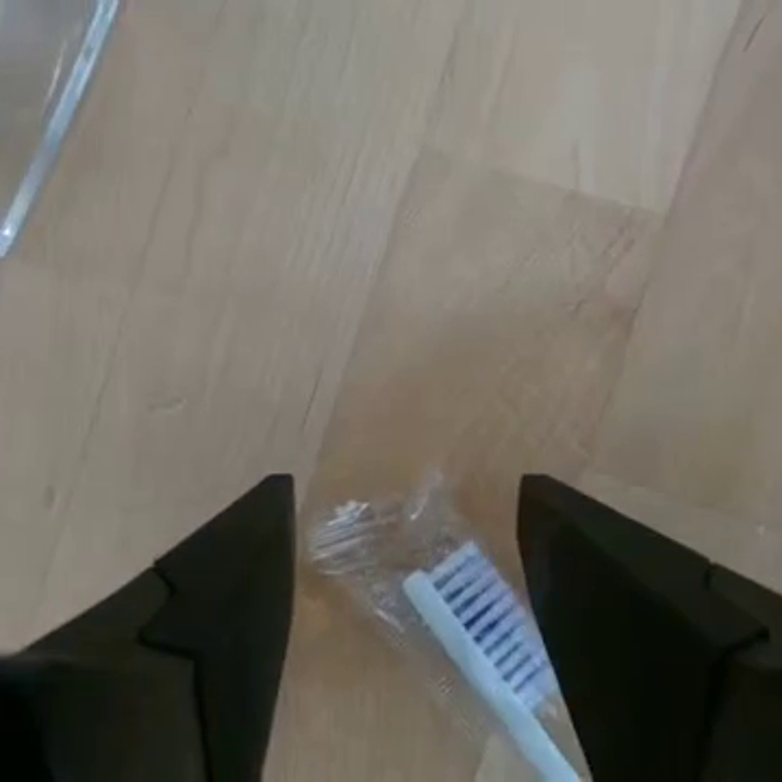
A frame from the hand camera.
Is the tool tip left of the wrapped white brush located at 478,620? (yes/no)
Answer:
yes
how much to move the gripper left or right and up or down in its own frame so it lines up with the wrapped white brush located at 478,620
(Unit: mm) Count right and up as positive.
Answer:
12, -27
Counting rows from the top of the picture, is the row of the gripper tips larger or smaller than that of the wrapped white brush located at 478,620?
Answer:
smaller
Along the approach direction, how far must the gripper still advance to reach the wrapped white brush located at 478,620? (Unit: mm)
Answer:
6
